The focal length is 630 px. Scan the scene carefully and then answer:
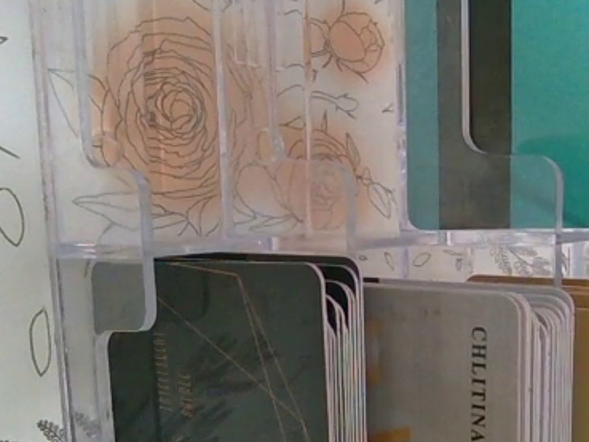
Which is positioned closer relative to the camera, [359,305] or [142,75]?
[359,305]

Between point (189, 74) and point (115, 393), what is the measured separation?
2.77 inches

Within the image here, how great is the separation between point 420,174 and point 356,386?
4.3 cm

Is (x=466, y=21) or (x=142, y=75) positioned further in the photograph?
(x=142, y=75)

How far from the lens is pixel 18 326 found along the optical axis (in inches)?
4.67

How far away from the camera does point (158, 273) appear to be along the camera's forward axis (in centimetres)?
10.9

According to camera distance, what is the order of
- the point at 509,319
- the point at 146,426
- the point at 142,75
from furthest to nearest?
1. the point at 142,75
2. the point at 146,426
3. the point at 509,319

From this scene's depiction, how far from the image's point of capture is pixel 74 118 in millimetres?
126

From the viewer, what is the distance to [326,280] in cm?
9.3

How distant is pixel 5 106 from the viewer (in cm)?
11.8

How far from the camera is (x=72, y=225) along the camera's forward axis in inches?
4.93

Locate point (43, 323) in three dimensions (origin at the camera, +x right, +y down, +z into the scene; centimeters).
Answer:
(-4.9, 2.0, 12.2)

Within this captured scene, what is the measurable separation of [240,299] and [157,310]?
19mm

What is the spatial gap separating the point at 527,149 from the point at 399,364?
1.72 inches

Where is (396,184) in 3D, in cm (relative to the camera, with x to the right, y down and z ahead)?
(3.0, -1.0, 18.3)

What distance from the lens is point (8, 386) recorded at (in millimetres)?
117

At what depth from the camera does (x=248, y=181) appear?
0.151 m

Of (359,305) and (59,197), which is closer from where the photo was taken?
(359,305)

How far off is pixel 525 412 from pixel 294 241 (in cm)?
8.1

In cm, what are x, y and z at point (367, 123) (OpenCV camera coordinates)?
(2.0, -2.7, 17.6)

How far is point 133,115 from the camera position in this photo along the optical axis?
13.4 cm

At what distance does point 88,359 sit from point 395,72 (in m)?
0.114

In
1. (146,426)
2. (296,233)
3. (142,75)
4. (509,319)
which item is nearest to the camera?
(509,319)
